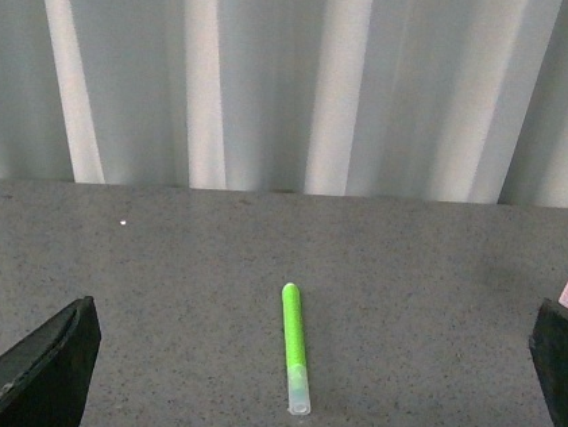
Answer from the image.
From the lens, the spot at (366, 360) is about 17.6 inches away.
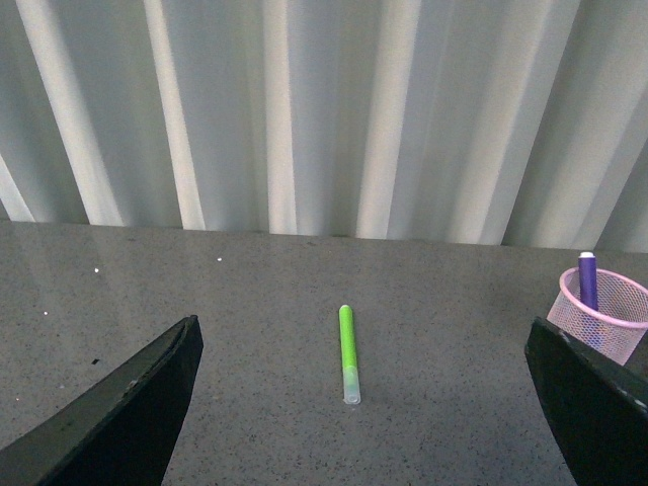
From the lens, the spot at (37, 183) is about 26.0 inches away.
